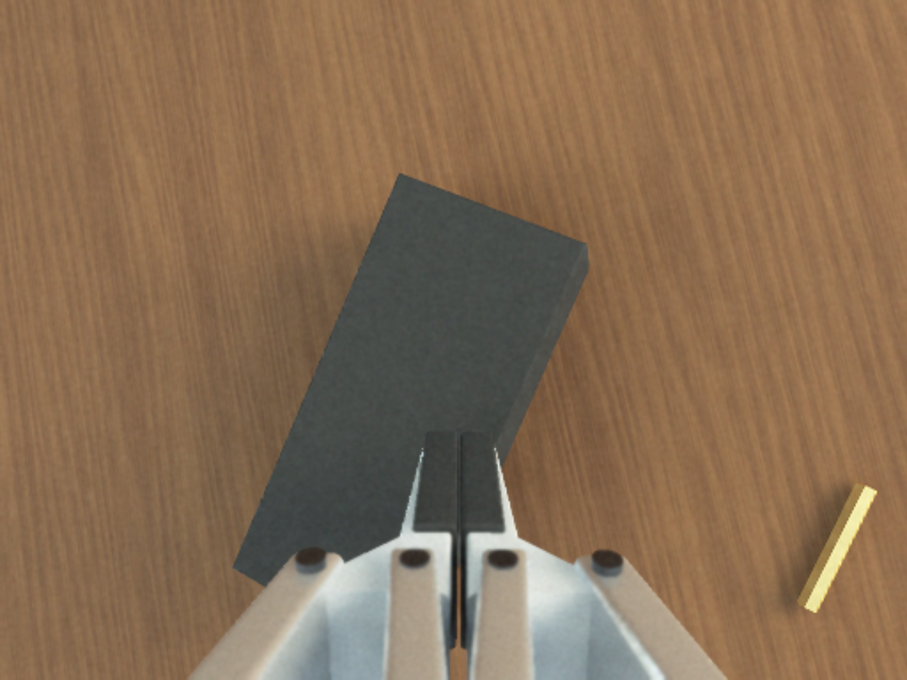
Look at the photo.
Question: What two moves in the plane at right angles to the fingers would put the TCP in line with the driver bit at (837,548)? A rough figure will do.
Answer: Slide 10 centimetres right and 3 centimetres down.

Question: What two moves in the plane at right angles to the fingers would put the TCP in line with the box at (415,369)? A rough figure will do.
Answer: Slide 1 centimetre left and 2 centimetres up.

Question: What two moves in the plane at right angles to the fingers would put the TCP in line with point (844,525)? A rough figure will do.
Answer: Slide 10 centimetres right and 2 centimetres down.

